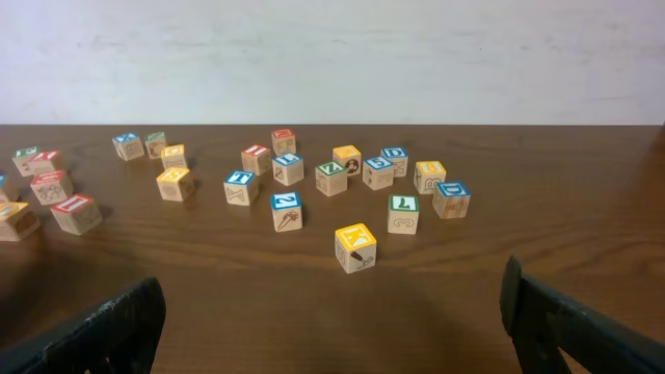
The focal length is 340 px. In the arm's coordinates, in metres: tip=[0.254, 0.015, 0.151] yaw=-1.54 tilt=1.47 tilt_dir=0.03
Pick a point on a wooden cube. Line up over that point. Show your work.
Wooden cube: at (354, 238)
Going straight down, the gripper lands: below the image
Offset right in the image ≈ 0.018 m
Offset up in the image ≈ 0.179 m
Image right, in the arm's axes = (cos(yaw), sin(yaw)) = (cos(-1.54), sin(-1.54)) = (0.031, -1.000)
Image up, in the arm's axes = (-sin(yaw), cos(yaw)) = (1.000, 0.031)
Move = offset right × image right + offset up × image up = 0.018 × (0.031, -1.000) + 0.179 × (1.000, 0.031) = (0.180, -0.012) m
Goal = tip + move = (0.254, 0.015) + (0.180, -0.012) = (0.434, 0.003) m
Length of the move = √(0.180² + (-0.012)²) = 0.180 m
Lined up before moving (within 0.02 m)? 0.180 ≥ 0.02, so no
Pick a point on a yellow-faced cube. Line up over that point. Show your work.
Yellow-faced cube: at (430, 171)
Going straight down, the gripper lands: below the image
Offset right in the image ≈ 0.117 m
Offset up in the image ≈ 0.301 m
Image right, in the arm's axes = (cos(yaw), sin(yaw)) = (cos(-1.54), sin(-1.54)) = (0.031, -1.000)
Image up, in the arm's axes = (-sin(yaw), cos(yaw)) = (1.000, 0.031)
Move = offset right × image right + offset up × image up = 0.117 × (0.031, -1.000) + 0.301 × (1.000, 0.031) = (0.305, -0.108) m
Goal = tip + move = (0.254, 0.015) + (0.305, -0.108) = (0.559, -0.093) m
Length of the move = √(0.305² + (-0.108)²) = 0.324 m
Lined up before moving (within 0.02 m)? 0.324 ≥ 0.02, so no
